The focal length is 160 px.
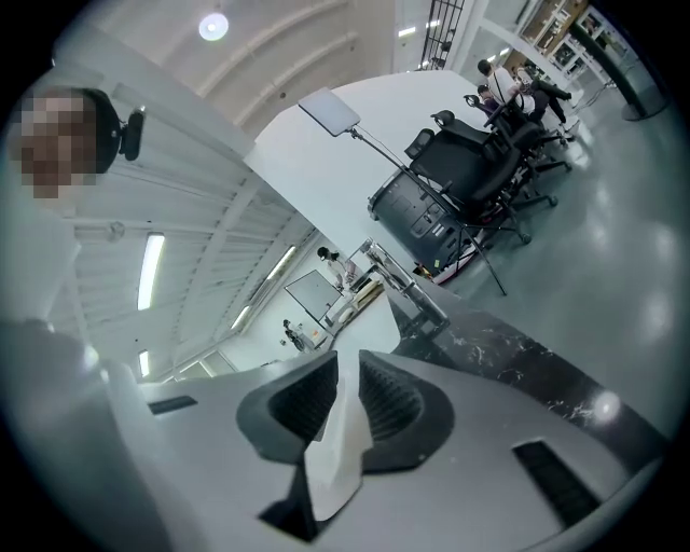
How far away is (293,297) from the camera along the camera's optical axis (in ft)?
10.429

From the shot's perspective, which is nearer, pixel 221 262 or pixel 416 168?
pixel 416 168

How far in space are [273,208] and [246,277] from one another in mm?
2200

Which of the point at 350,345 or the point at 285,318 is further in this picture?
the point at 285,318

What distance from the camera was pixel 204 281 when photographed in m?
2.384

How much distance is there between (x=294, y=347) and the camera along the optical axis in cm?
514.6

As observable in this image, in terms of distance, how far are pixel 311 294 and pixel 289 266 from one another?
6.752 feet

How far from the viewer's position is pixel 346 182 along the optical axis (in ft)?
6.290

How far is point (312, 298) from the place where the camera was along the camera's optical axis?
11.325 feet

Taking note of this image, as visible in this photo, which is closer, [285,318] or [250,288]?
[250,288]

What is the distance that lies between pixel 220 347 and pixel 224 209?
449.5cm

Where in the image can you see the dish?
(336, 452)

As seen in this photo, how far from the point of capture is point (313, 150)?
2006mm

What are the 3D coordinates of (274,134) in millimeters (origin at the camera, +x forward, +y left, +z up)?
(2219, 1258, 2433)

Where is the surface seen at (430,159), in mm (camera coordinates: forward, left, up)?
(1272, -814, 1086)

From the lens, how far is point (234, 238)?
2709mm

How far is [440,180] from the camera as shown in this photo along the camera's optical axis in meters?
1.236

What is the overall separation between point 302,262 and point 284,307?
1648 millimetres
